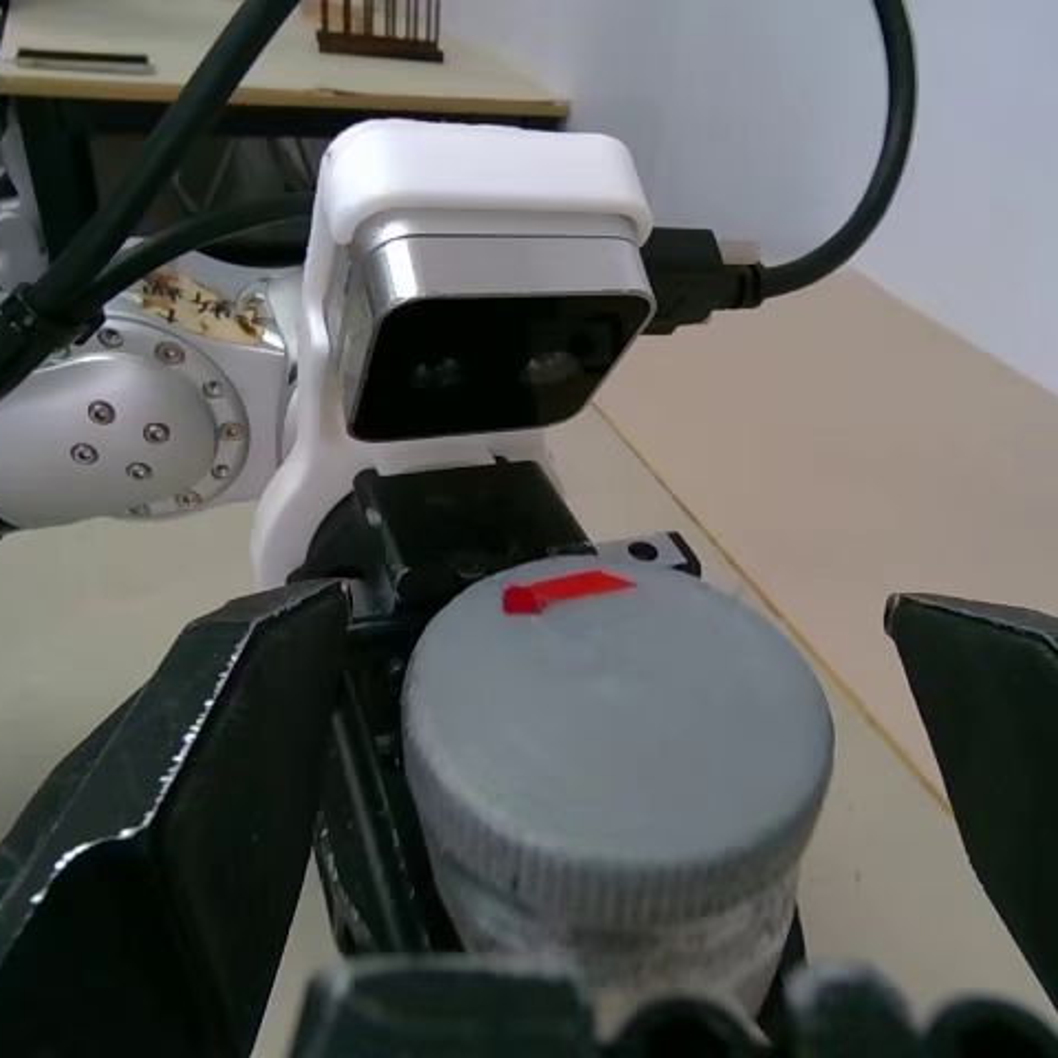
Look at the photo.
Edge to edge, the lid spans 46 mm.
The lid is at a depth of 91 mm.
